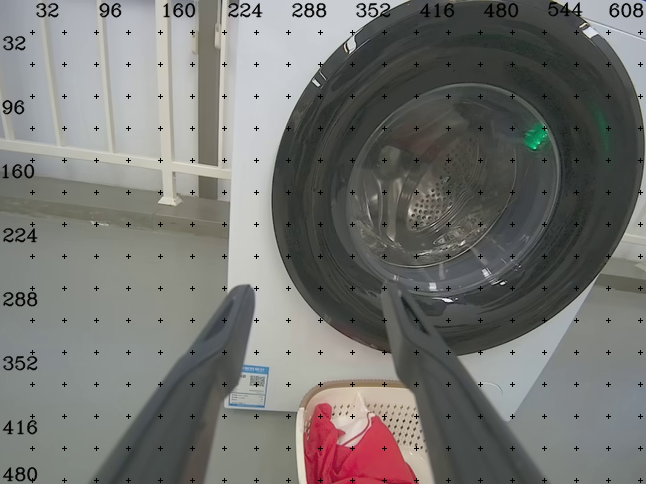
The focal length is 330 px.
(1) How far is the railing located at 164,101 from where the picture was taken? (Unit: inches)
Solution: 36.3 in
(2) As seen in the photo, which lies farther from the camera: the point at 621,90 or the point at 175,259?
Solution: the point at 175,259
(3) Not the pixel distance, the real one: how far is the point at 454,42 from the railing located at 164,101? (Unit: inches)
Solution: 33.5 in
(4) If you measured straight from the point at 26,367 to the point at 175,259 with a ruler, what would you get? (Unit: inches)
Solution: 16.7 in
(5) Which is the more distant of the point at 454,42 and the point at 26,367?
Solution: the point at 26,367
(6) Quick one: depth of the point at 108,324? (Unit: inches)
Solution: 29.2 in
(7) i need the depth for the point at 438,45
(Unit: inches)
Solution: 12.9 in
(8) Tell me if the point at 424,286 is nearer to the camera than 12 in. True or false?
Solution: false
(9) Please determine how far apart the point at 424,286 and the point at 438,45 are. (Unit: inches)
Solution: 12.7 in
